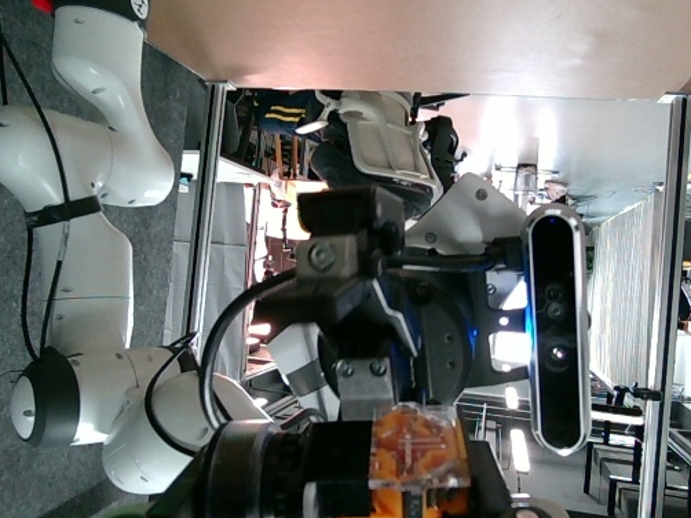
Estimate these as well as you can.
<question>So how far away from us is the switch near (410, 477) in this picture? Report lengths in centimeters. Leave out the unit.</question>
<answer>12.2</answer>
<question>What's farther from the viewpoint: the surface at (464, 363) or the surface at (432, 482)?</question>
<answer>surface at (464, 363)</answer>
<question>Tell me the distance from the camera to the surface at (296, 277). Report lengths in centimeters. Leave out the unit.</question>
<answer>25.0</answer>
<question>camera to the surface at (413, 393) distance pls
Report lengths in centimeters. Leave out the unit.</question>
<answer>25.9</answer>
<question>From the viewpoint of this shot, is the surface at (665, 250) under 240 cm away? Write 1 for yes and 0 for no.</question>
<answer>1</answer>
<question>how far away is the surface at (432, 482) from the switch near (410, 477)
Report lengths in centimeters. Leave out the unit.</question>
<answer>0.5</answer>
